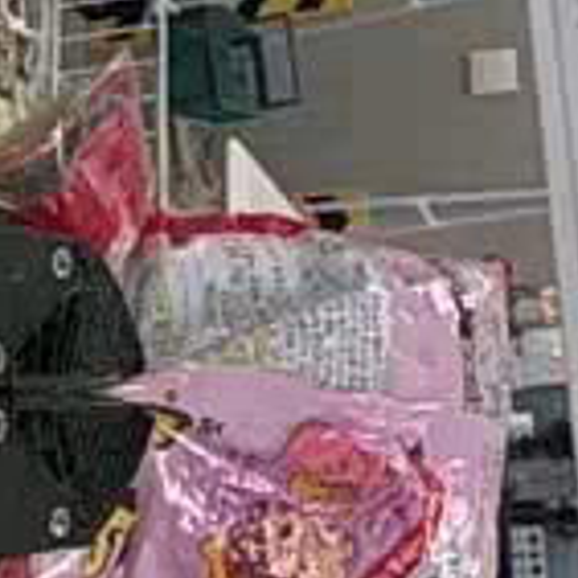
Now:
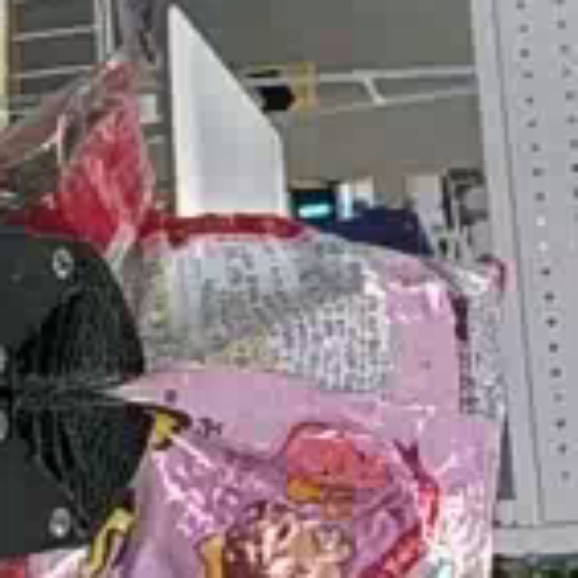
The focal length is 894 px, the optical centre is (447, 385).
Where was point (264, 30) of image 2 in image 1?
[325, 162]
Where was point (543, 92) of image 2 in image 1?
out of view
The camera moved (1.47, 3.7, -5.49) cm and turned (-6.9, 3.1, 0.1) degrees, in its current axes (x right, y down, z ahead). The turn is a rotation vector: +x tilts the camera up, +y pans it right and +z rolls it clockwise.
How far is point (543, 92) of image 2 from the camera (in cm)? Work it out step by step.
Match in image 1: out of view, so can't triangulate
Estimated depth ≈ 57.4 cm
